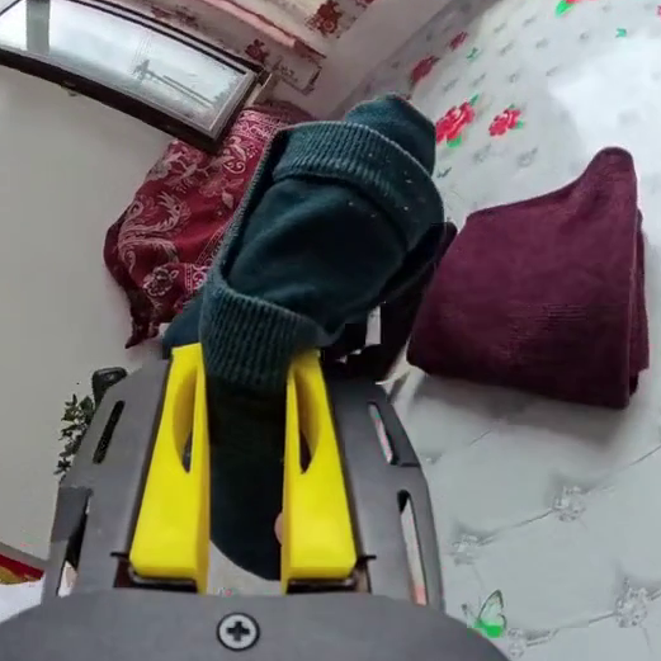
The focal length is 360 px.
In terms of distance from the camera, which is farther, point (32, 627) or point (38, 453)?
point (38, 453)

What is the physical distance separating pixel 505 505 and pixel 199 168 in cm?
162.1

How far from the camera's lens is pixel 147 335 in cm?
155.4

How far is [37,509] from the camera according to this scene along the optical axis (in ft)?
4.333

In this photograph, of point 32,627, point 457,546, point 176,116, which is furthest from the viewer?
point 176,116

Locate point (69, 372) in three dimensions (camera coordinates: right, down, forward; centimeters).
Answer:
(-129.4, 19.8, 144.4)

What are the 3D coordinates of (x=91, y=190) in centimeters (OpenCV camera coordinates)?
(-113.8, -73.6, 143.1)

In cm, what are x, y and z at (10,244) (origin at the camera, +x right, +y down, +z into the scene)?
(-148.0, -46.1, 120.7)

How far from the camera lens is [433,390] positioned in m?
0.460

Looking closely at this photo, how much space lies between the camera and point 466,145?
0.654m

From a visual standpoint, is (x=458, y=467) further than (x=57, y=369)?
No

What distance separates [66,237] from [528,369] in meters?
1.871

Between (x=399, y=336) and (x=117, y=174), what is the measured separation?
171.1cm

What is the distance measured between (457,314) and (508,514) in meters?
0.212

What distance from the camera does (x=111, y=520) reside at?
0.177 feet

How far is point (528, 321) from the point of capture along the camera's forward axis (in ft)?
1.068

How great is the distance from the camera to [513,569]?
0.845 ft

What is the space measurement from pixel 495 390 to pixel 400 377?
0.159 m

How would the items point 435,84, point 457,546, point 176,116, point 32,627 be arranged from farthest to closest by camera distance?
point 176,116
point 435,84
point 457,546
point 32,627

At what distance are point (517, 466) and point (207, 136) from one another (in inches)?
62.31

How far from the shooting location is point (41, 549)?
130.4 cm

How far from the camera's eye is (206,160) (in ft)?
4.761

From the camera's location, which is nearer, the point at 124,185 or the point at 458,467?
the point at 458,467
